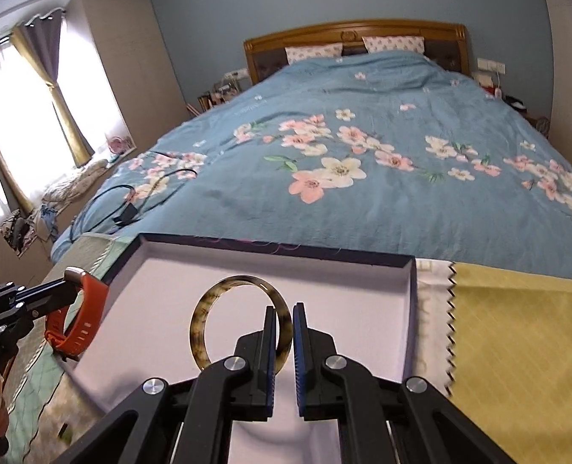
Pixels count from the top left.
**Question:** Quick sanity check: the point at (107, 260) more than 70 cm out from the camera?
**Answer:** no

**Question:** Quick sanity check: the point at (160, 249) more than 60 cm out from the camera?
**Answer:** no

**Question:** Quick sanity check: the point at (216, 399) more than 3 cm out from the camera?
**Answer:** yes

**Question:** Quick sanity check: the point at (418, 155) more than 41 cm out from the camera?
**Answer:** yes

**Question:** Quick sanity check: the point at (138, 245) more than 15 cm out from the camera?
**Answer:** yes

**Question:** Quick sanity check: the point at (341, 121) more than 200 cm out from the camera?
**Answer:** no

